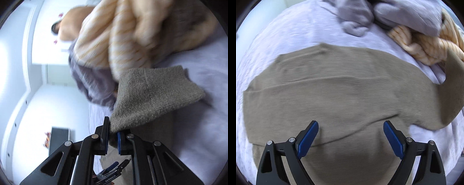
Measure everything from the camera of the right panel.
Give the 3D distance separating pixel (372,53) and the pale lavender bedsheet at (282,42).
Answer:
30.2 centimetres
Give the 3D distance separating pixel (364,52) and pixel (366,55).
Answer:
0.8 centimetres
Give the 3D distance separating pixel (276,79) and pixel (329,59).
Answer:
14.7 centimetres
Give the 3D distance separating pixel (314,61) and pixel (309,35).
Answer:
12.1 centimetres
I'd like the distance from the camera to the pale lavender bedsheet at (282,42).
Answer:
20.6 centimetres
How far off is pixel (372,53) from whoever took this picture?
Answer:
19.1 centimetres
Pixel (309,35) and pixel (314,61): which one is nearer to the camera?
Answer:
pixel (314,61)
